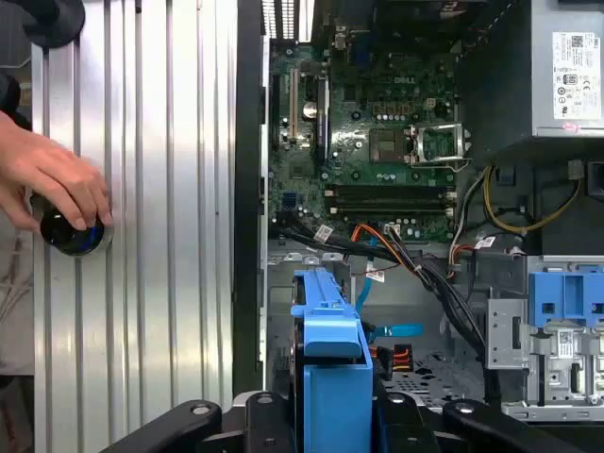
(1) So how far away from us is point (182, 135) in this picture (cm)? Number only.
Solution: 48.5
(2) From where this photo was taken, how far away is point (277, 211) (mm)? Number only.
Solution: 450
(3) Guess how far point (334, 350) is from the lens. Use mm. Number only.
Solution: 110
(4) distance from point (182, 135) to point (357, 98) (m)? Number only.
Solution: 0.229
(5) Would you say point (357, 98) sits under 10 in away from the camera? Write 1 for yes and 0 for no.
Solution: 0
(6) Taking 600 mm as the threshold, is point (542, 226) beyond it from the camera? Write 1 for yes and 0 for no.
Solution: 0
